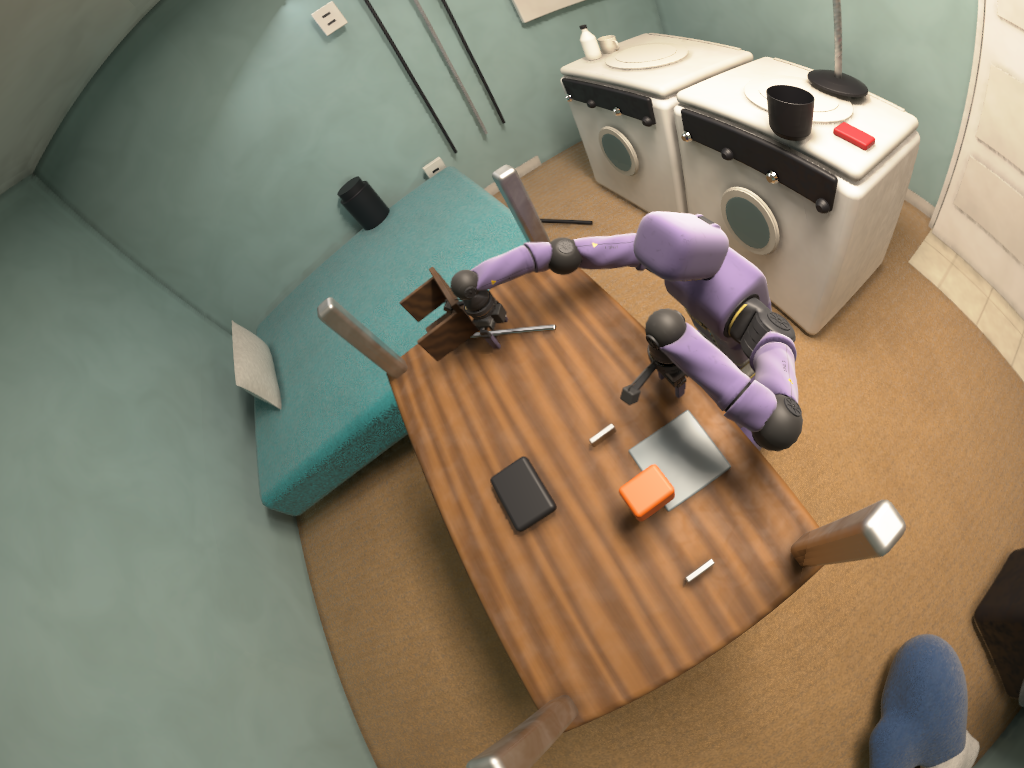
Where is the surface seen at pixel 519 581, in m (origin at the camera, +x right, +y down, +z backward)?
(0.014, 0.367, -0.673)

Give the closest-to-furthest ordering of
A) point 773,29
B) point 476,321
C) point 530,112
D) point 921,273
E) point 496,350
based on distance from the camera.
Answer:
point 476,321
point 496,350
point 921,273
point 773,29
point 530,112

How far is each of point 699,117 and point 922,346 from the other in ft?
4.73

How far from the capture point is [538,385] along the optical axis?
854 mm

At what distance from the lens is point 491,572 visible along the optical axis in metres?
0.70

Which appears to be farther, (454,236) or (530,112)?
(530,112)

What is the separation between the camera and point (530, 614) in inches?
25.00

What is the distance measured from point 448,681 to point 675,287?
66.65 inches

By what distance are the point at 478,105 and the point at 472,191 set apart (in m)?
0.81

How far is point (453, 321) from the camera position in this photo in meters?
0.90

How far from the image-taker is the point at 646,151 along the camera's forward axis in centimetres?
161.9

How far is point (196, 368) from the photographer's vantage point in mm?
1958

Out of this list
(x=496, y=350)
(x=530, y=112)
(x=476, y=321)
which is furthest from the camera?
(x=530, y=112)

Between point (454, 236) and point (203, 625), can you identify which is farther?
point (454, 236)

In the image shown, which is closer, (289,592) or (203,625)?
(203,625)

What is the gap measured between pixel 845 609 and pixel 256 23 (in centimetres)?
384.8

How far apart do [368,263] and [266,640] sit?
6.838 ft

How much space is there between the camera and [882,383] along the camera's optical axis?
1.16 metres

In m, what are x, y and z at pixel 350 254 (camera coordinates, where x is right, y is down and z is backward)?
(-1.036, -0.831, -2.301)

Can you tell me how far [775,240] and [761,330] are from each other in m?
0.92

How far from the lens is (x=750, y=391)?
470mm

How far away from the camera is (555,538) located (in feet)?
2.25

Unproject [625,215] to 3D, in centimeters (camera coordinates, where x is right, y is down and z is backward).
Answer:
(67.6, -100.4, -214.6)
